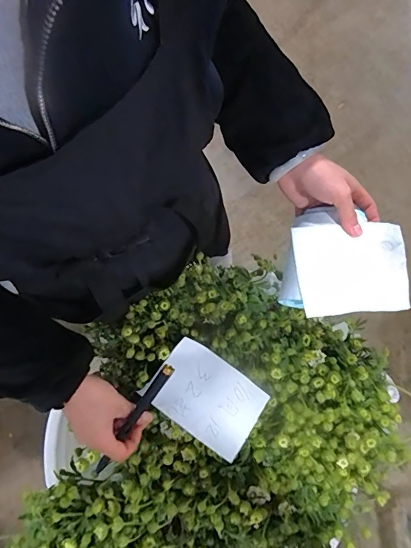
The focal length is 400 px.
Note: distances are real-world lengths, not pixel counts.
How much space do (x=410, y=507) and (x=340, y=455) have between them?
982mm

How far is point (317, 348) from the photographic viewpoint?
1.843 ft

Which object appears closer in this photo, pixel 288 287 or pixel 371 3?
pixel 288 287

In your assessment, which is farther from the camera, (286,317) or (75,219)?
(286,317)

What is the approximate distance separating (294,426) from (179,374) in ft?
0.557

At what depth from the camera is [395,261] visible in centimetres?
47.0

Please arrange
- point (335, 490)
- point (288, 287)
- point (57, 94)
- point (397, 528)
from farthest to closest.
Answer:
point (397, 528)
point (335, 490)
point (288, 287)
point (57, 94)

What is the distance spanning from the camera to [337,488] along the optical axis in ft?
1.729

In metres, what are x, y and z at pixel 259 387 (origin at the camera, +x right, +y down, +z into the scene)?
(0.073, 0.155, 0.546)

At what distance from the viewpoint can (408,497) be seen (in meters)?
1.275

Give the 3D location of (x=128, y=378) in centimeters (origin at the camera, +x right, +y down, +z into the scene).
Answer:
(-10.6, 14.4, 55.6)

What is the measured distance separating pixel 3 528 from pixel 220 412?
1145 millimetres

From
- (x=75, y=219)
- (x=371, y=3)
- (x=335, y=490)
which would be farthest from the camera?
(x=371, y=3)

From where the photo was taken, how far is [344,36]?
1563 mm

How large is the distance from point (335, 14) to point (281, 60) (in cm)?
148.2

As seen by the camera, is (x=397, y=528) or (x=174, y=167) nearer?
(x=174, y=167)

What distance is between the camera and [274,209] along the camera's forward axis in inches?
56.14

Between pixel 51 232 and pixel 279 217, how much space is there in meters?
1.192

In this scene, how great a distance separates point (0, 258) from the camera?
308 millimetres

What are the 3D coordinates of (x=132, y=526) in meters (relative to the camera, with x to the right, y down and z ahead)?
(-0.096, 0.334, 0.533)

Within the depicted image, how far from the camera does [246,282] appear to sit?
58.5 cm

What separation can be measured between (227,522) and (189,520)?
0.049 metres

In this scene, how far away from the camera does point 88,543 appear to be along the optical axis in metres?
0.533
